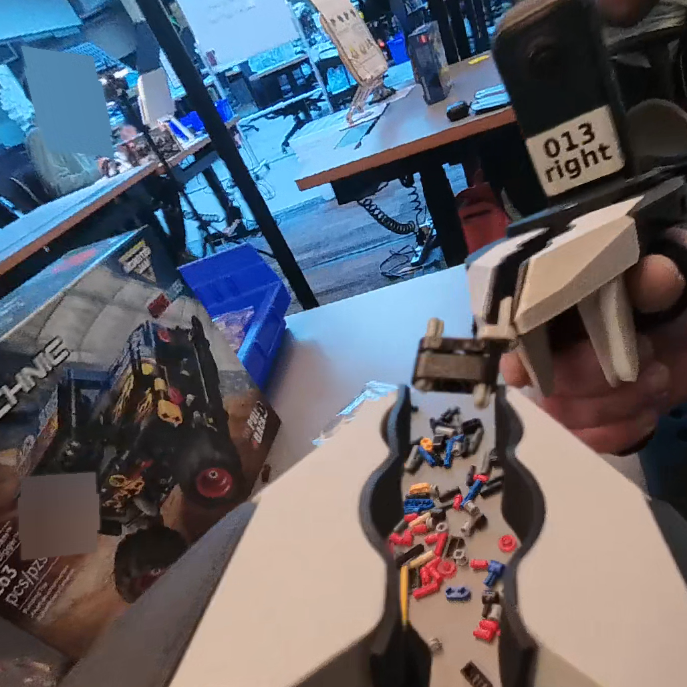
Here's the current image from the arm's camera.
Query: How much distance separates the camera from pixel <594, 536>? Reply in plain English.
Result: The camera is 7.5 centimeters from pixel <594, 536>.
Query: What's the distance between pixel <585, 480> and pixel <539, 364>? Reply in plain English.
Result: Around 11.5 centimeters.
Query: pixel <160, 89> or pixel <93, 263> nearer to camera
Reply in plain English.
Result: Going with pixel <93, 263>.
Query: what is distance of pixel <393, 91> to the camera
Reply in plain English.
Result: Estimated at 245.8 centimeters.
Query: Determine whether pixel <539, 364> or pixel <585, 480> is closer to the camera. Reply in plain English.
Result: Pixel <585, 480> sits closer.
Query: I'd like to know the distance between pixel <93, 263> and pixel <160, 89>. Reply in plain English.
Result: The distance is about 339.8 centimeters.
Query: How far does pixel <241, 55> lie from the point of view of this shot? Reply in plain English.
Result: Around 550.8 centimeters.
